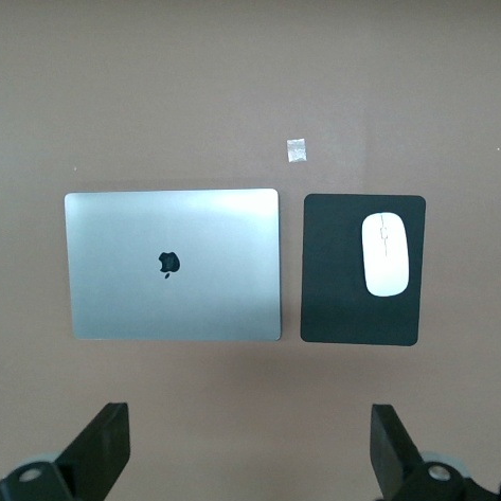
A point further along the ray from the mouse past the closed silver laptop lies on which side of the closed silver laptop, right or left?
left

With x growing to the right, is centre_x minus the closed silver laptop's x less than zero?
no

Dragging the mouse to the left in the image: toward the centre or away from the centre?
toward the centre

